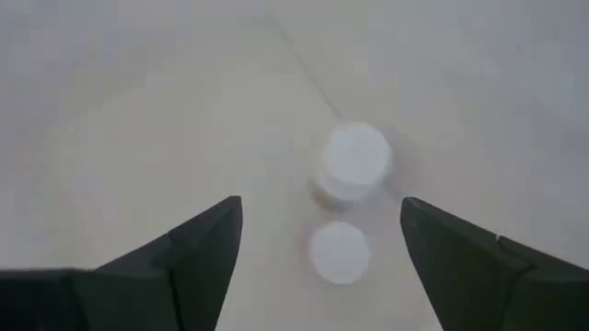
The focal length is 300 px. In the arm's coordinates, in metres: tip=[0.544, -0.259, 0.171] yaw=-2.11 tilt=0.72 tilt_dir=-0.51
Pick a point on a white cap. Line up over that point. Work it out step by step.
White cap: pixel (340, 253)
Spot straight below the gripper: (314, 242)
Error right in the picture ≈ 0.017 m
Error up in the picture ≈ -0.007 m
Picture right, in the arm's axes = (cos(yaw), sin(yaw)) = (cos(-2.11), sin(-2.11)) = (-0.513, -0.858)
Picture up, in the arm's axes = (-sin(yaw), cos(yaw)) = (0.858, -0.513)
Move = error right × picture right + error up × picture up = 0.017 × (-0.513, -0.858) + (-0.007) × (0.858, -0.513) = (-0.015, -0.011) m
Target = tip + move = (0.544, -0.259) + (-0.015, -0.011) = (0.529, -0.270) m
Length of the move = √((-0.015)² + (-0.011)²) = 0.019 m
Lined up before moving (within 0.02 m)? 0.019 < 0.02, so yes
